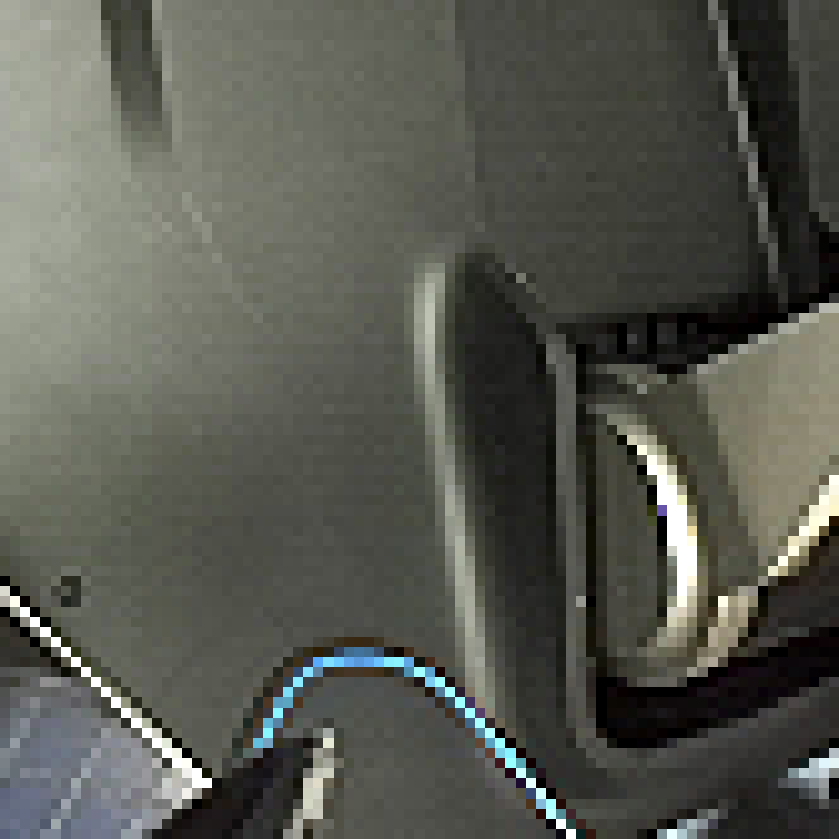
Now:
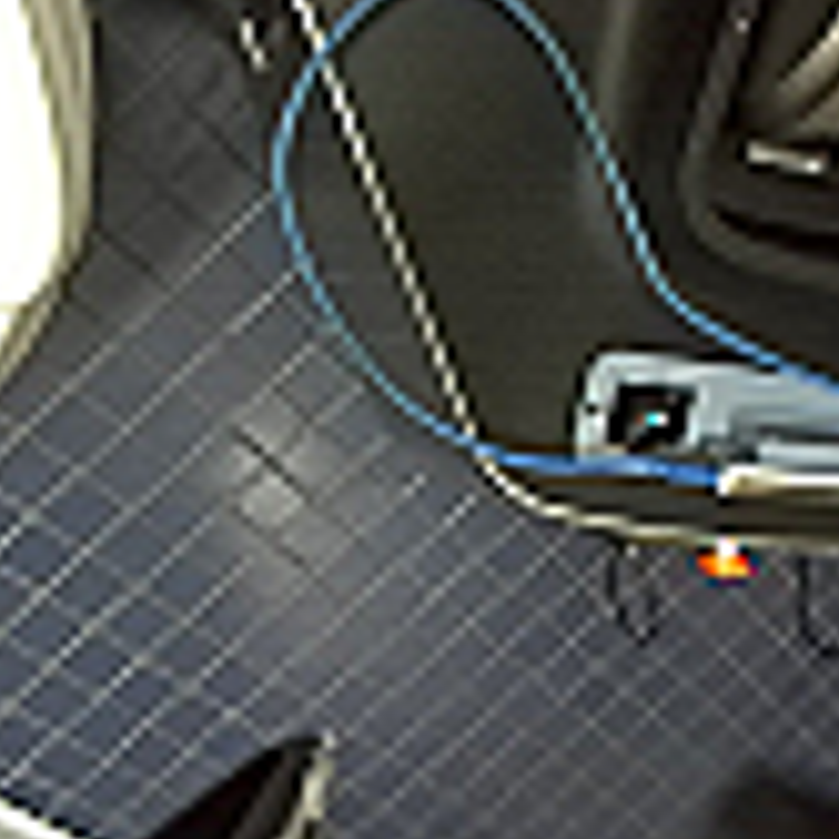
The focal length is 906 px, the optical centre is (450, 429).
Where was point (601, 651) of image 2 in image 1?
out of view
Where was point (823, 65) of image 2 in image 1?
[676, 641]
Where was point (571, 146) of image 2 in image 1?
[462, 736]
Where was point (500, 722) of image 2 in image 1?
out of view
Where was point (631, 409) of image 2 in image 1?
out of view
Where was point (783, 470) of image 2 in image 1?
out of view
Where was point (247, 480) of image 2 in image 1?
out of view
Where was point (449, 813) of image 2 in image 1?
out of view
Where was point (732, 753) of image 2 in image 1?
out of view
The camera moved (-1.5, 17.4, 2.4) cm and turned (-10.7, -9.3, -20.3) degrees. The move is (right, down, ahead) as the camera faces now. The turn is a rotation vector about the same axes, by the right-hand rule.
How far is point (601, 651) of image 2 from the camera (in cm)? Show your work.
Match in image 1: out of view, so can't triangulate
Depth by eye ~ 91.7 cm
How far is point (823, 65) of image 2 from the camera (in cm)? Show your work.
Match in image 1: (676, 641)
Lens distortion: small
Without the rotation = (676, 641) rotated by (10.7, 9.3, 20.3) degrees = (765, 569)
Parallax in y = 569 - 65 = 504 px
Pixels from centre = 569 - 429 = 140 px
Depth = (focal length * move down - pixels from centre * move ahead) / parallax = (906 * 17.4 - 140 * 2.4) / 504 = (15764.4 - 336) / 504 = 15428.4 / 504 = 30.6 cm
